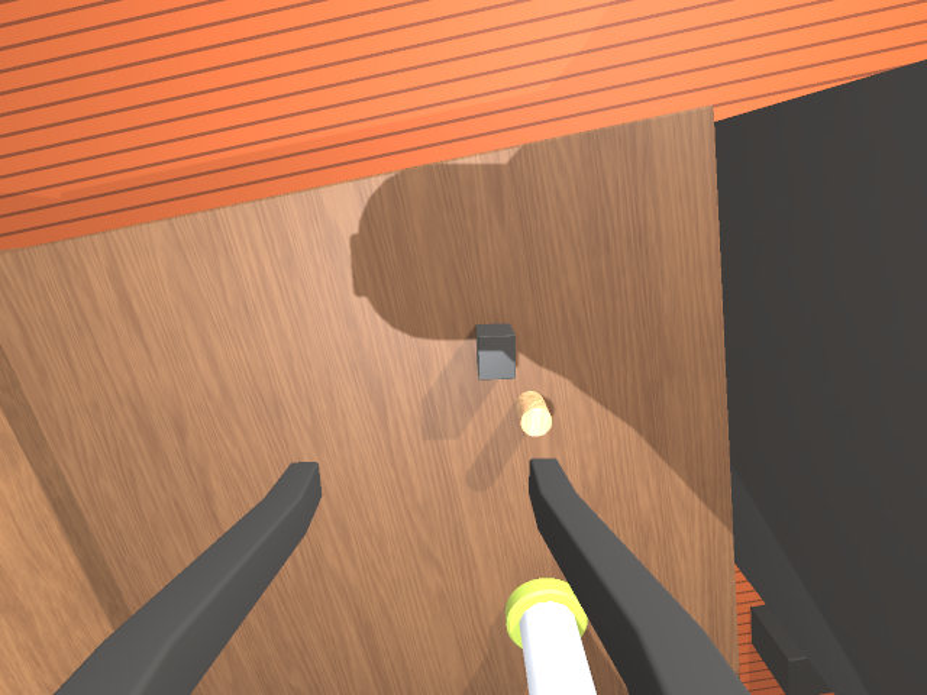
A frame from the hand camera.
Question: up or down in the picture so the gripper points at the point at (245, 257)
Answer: up

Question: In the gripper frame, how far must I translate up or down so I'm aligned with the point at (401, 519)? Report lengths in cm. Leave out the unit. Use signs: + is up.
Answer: -25.2

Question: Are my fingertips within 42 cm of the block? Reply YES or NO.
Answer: YES.

